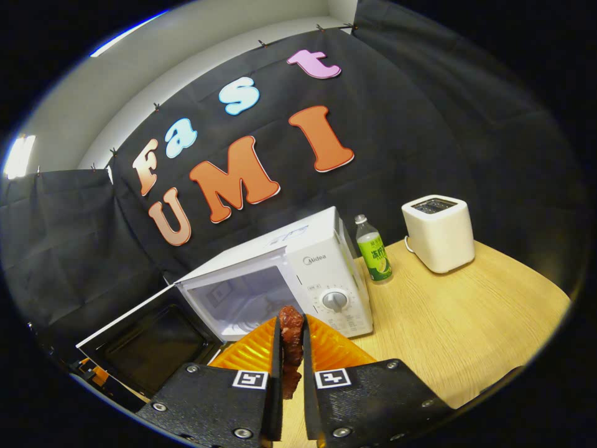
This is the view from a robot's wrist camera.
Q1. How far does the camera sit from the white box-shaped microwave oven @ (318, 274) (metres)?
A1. About 0.290 m from the camera.

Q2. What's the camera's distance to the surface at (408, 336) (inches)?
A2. Its depth is about 10.1 in.

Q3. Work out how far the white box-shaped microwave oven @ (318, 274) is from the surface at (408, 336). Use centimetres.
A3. 22.4 cm

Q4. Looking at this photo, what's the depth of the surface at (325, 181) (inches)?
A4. 27.7 in.

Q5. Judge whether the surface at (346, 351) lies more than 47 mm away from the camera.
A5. Yes

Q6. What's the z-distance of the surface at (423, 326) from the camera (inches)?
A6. It's roughly 10.3 in from the lens.

